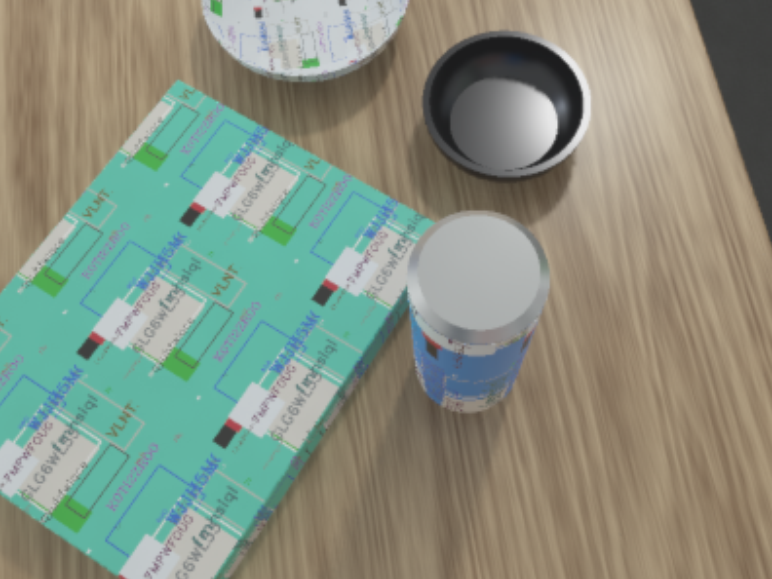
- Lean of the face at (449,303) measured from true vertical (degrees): 90
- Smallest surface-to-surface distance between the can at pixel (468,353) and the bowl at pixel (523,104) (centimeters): 7.0
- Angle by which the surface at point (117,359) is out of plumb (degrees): 90
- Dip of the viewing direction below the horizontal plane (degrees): 70
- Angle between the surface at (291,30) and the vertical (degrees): 90
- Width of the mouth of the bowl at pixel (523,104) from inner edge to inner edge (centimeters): 8.4
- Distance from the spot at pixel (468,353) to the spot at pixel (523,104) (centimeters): 21.2
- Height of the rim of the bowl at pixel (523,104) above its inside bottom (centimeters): 2.1
